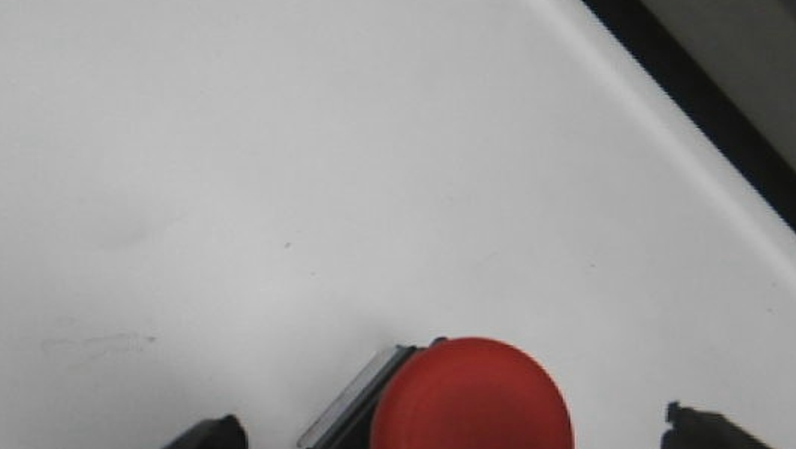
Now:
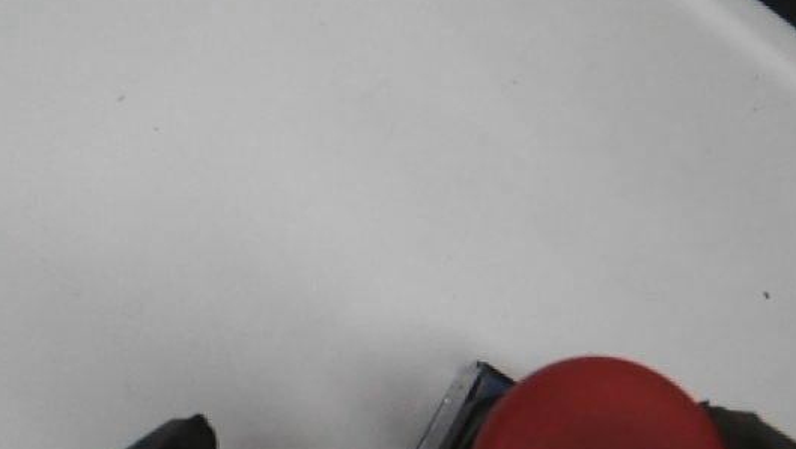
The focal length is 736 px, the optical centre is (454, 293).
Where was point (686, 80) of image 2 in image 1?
[721, 279]
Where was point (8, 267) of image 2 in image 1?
[181, 380]
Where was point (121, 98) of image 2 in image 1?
[287, 243]
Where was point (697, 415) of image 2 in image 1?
on the gripper
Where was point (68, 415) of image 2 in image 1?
out of view
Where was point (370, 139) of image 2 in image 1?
[477, 300]
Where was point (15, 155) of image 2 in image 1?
[197, 283]
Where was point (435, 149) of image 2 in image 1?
[526, 315]
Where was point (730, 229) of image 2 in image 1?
[740, 407]
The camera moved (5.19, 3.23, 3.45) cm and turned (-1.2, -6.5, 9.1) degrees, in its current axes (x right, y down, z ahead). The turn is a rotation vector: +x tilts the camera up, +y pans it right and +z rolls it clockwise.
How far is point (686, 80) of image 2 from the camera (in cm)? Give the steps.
Match in image 1: (721, 279)
Lens distortion: small
Without the rotation = (721, 279) rotated by (1.2, 6.5, -9.1) degrees = (813, 211)
Parallax in y = 211 − 80 = 131 px
Pixels from centre = 211 − 293 = -82 px
Depth = (focal length × move down − pixels from centre × move ahead) / parallax = (736 × 3.23 − (-82) × 3.45) / 131 = (2377.28 − (-282.9)) / 131 = 2660.18 / 131 = 20.3 cm
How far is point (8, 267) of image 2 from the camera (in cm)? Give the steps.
Match in image 1: (181, 380)
Lens distortion: small
Without the rotation = (181, 380) rotated by (1.2, 6.5, -9.1) degrees = (288, 396)
Parallax in x = 288 − 8 = 280 px
Pixels from centre = 288 − 454 = -166 px
Depth = (focal length × move right − pixels from centre × move ahead) / parallax = (736 × 5.19 − (-166) × 3.45) / 280 = (3819.84 − (-572.7)) / 280 = 4392.54 / 280 = 15.7 cm
